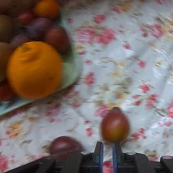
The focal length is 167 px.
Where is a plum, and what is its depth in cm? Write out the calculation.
Location: (115, 126)
Edges: (100, 125), (129, 125)
Apparent span = 129 - 100 = 29 px
True span: about 3.1 cm
Distance from the camera = focal length * true span / apparent span = 167 * 3.1 / 29 = 17.9 cm
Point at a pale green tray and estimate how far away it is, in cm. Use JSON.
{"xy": [70, 63], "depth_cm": 20.5}
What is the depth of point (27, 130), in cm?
20.4
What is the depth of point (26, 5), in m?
0.196
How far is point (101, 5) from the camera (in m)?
0.219
